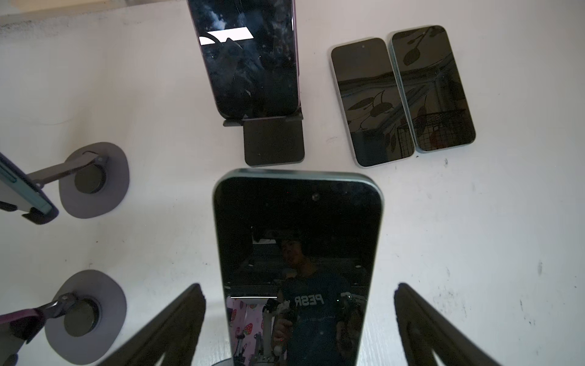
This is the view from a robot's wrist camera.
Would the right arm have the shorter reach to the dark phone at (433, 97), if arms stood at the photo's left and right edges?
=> yes
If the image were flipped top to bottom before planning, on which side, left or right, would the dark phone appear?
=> right
